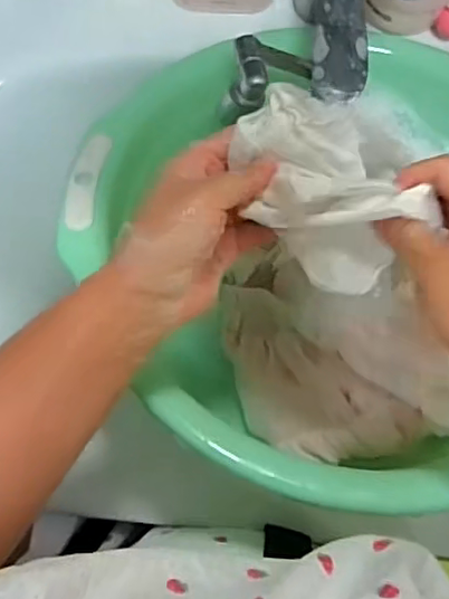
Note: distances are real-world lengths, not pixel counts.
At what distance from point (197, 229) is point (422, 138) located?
0.317 metres

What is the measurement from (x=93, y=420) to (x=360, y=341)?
219 mm

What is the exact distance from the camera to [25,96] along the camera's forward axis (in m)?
0.546

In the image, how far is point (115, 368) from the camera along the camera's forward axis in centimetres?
31.4

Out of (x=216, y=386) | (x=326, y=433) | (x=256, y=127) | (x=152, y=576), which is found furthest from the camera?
(x=216, y=386)

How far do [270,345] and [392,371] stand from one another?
0.095m

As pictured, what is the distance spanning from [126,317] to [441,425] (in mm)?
262

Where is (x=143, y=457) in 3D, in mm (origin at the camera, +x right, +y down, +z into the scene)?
(-59, 112, 491)

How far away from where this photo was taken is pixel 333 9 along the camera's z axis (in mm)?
403

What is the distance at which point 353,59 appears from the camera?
1.311ft

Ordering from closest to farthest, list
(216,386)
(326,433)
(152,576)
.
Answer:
1. (152,576)
2. (326,433)
3. (216,386)

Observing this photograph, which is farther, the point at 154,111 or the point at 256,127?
the point at 154,111

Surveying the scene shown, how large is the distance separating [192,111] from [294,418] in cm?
24.3

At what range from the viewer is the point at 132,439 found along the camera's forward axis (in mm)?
493

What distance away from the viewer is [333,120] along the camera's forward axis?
0.360 m

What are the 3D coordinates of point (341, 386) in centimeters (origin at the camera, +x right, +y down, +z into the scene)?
(8.5, 6.1, 48.5)

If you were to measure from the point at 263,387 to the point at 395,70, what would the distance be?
285mm

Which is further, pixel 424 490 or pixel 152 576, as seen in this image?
pixel 424 490

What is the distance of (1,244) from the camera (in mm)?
562

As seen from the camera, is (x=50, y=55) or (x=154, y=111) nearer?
(x=154, y=111)

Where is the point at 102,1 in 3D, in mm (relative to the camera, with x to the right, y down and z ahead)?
(-109, -264, 542)

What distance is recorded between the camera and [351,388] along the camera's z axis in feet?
1.590

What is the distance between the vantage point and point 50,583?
9.59 inches
